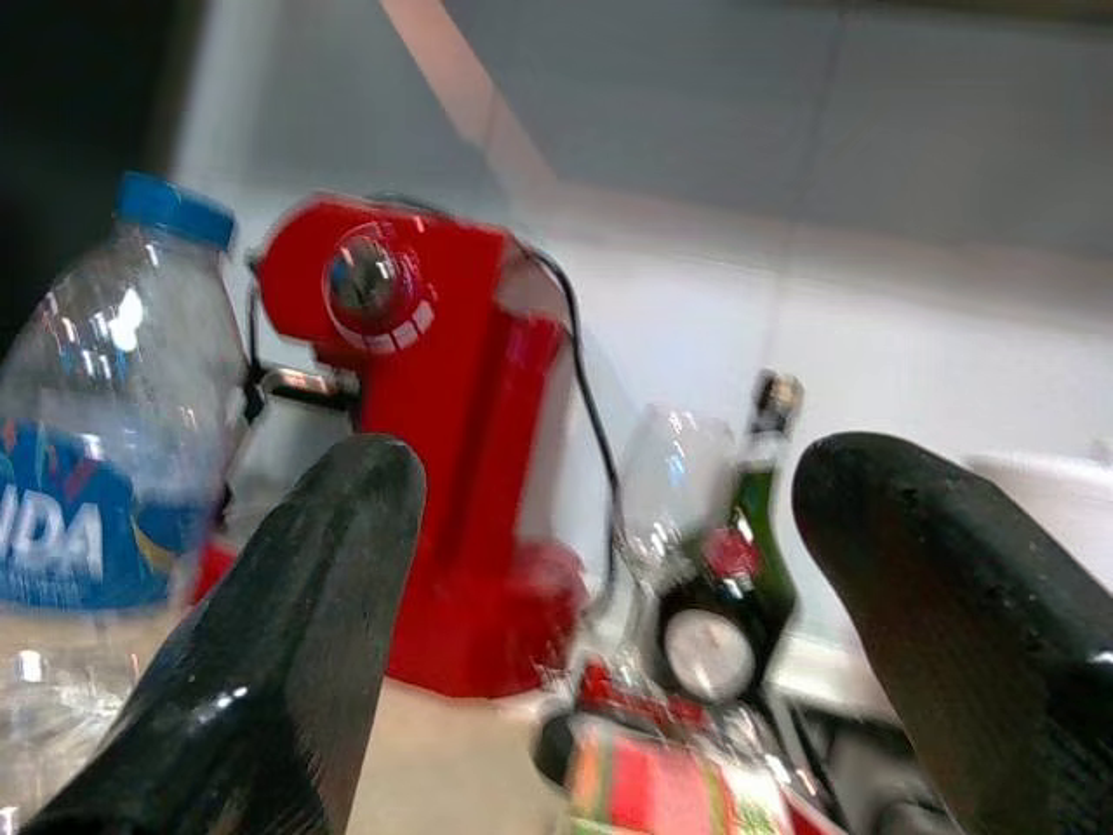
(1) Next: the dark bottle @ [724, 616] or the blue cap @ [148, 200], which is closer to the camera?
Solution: The blue cap.
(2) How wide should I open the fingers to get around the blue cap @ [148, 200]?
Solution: 1.2 cm, roughly.
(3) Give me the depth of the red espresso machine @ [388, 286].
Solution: About 41.7 cm.
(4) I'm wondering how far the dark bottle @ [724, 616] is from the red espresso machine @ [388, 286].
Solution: Straight line: 30.4 cm.
